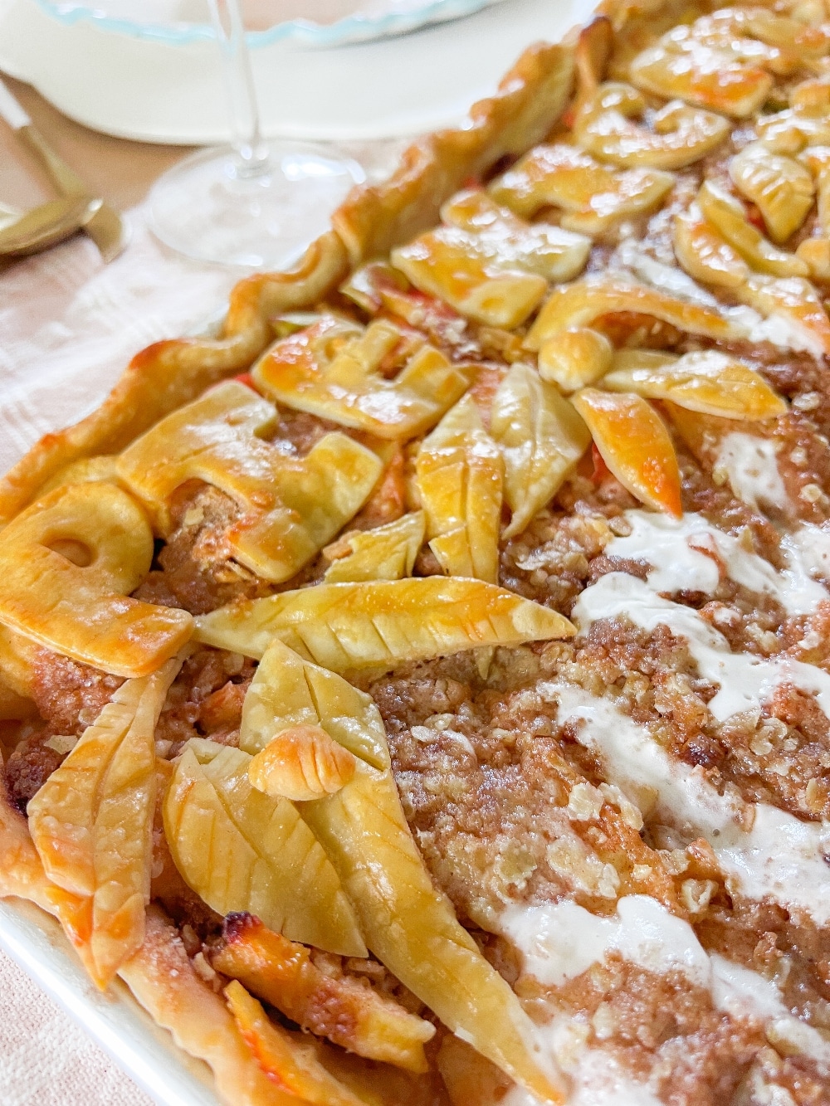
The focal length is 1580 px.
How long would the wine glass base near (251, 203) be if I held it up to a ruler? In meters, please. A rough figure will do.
~0.07 m
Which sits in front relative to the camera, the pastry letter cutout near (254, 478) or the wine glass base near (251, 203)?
the pastry letter cutout
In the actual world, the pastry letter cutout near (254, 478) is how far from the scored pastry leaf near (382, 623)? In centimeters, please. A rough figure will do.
~5 cm
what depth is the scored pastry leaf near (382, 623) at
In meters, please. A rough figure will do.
~0.32 m
